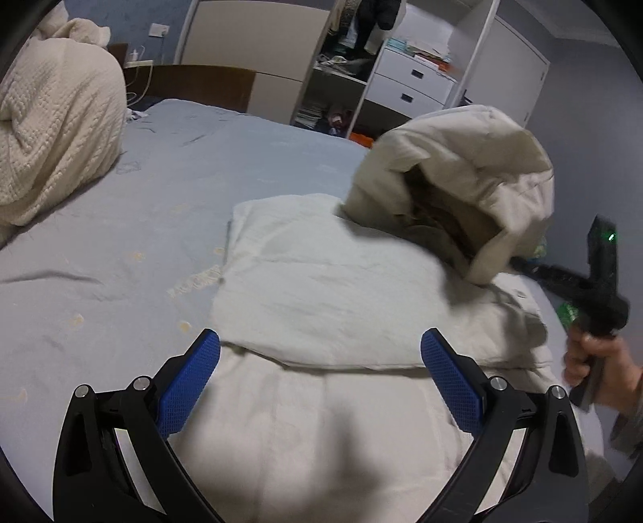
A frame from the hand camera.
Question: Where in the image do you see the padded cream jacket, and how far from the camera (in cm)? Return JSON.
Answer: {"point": [322, 281], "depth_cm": 23.9}

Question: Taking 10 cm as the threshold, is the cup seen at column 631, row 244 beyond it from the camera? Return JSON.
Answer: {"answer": null}

